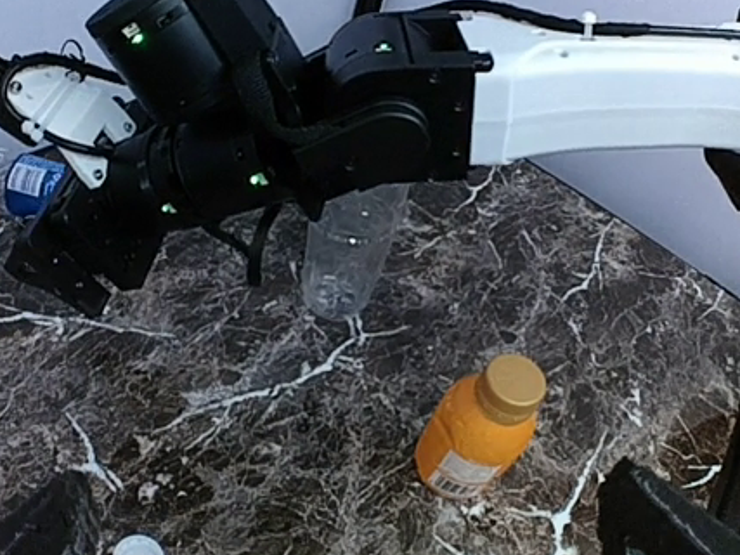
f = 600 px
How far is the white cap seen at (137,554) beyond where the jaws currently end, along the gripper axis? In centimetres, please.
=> ~12.3 centimeters.
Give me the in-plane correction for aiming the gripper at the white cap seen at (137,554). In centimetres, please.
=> Left by 12.4 centimeters, down by 23.5 centimeters.
